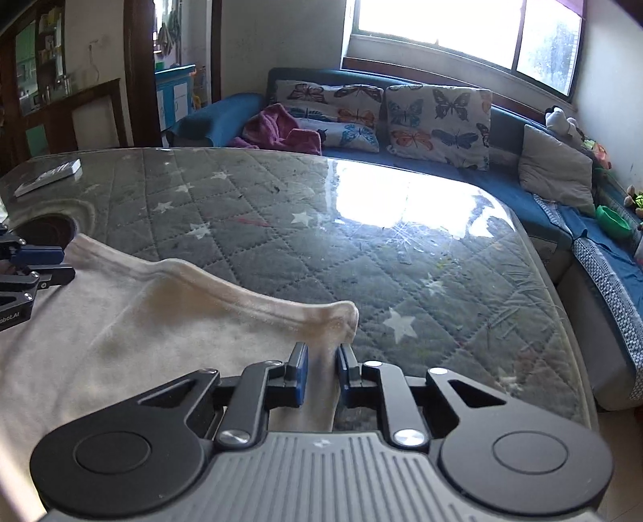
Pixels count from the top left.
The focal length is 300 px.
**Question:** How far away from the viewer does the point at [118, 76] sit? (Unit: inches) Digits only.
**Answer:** 59.1

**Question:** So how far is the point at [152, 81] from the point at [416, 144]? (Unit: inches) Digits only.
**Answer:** 84.4

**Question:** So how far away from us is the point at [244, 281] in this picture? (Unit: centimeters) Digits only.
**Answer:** 21.9

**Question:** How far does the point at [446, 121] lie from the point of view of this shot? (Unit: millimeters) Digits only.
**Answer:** 1341

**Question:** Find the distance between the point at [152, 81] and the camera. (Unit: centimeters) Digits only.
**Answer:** 177.0

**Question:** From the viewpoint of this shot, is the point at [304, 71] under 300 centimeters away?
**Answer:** yes

